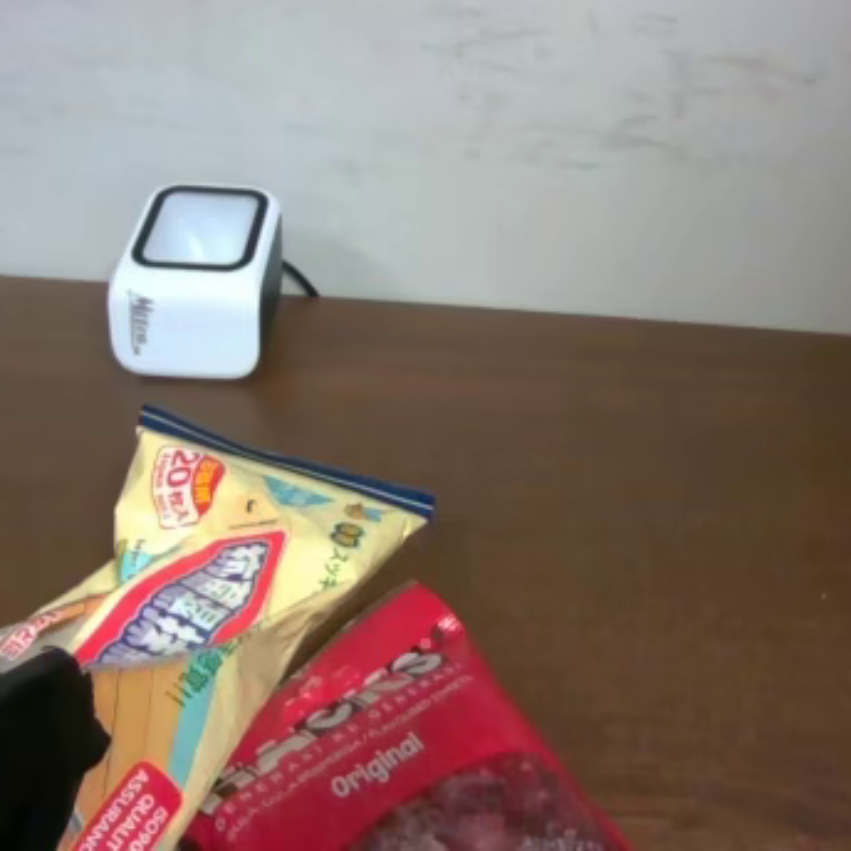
Question: Do I correct left or right to get aligned with the snack bag at [258, 530]?
Answer: Left.

Question: how far forward must the claw go to be level with the snack bag at [258, 530]
Answer: 190 millimeters.

